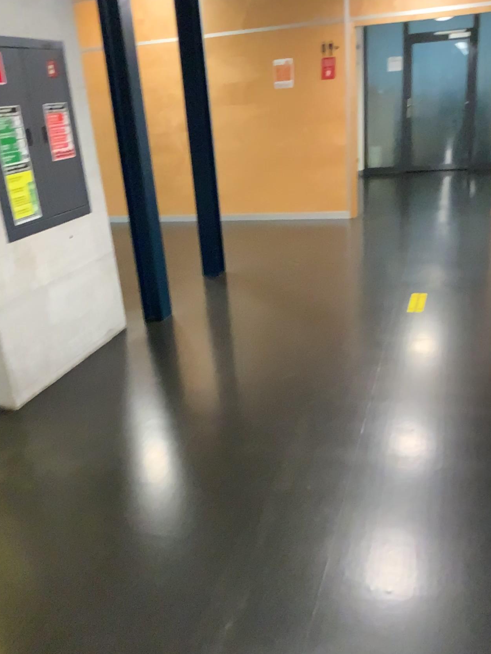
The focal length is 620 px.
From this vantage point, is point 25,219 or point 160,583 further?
point 25,219

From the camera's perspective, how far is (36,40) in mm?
3333

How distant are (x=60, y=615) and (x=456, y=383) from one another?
2131 millimetres

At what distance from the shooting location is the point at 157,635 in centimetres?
179

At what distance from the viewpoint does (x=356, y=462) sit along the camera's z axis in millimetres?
2556

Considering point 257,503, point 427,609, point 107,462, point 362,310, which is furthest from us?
point 362,310

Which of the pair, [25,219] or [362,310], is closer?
[25,219]

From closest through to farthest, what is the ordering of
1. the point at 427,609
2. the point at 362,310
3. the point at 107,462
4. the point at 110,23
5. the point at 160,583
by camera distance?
the point at 427,609 < the point at 160,583 < the point at 107,462 < the point at 110,23 < the point at 362,310

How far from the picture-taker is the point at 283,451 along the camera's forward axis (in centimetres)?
268

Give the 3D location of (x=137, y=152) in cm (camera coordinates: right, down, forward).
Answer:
(-72, -117, 415)

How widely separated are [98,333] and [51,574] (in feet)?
7.02

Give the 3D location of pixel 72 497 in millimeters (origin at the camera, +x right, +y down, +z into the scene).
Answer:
(-695, 687, 2478)

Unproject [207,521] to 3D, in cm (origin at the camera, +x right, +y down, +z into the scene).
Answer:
(-14, 71, 226)

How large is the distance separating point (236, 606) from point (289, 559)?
0.84 feet

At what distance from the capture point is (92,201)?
154 inches

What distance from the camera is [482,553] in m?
1.99

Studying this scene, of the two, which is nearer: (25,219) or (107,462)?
(107,462)

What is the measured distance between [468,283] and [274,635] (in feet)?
11.3

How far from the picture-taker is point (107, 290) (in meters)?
4.11

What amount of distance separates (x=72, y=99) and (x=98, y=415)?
1886 millimetres

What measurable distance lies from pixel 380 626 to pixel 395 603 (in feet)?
0.33

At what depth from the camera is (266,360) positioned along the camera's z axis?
359cm

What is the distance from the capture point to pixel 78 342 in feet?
12.6
